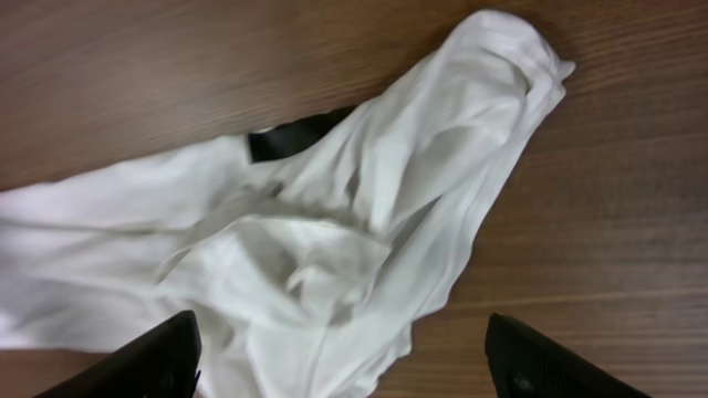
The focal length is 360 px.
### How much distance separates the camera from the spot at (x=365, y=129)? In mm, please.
214

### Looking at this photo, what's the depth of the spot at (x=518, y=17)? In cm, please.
18.8

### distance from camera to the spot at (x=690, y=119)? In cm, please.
18.2

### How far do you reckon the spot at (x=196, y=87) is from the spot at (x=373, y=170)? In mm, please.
138

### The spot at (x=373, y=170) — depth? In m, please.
0.209

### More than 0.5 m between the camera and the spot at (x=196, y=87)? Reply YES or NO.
NO.

